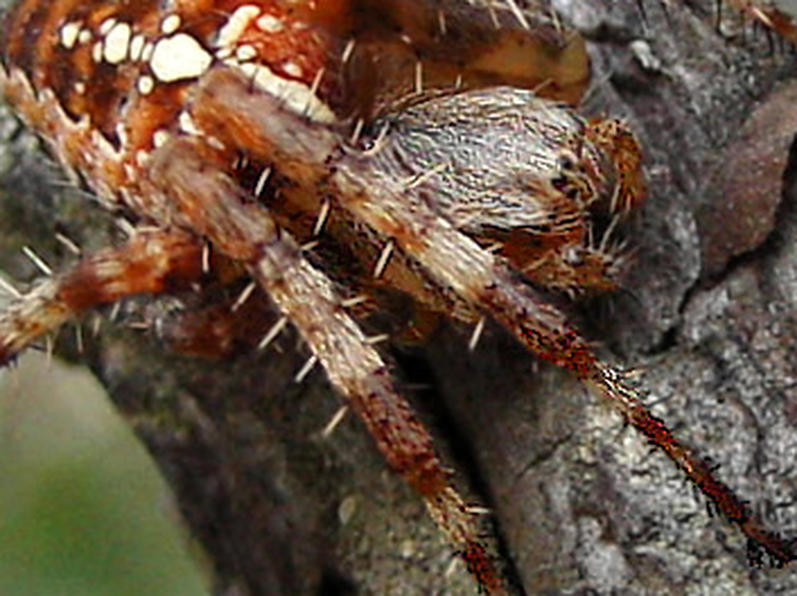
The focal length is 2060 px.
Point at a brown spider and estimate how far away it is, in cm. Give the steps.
Position in the image: (346, 125)
Edges: (3, 34), (635, 197)
Apparent span = sqrt((635 - 3)^2 + (197 - 34)^2) = 653 px
Actual span ≈ 1.2 cm
Distance = focal length * actual span / apparent span = 2060 * 1.2 / 653 = 3.8 cm
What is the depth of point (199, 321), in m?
0.038
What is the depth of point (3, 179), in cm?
4.1
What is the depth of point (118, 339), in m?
0.040
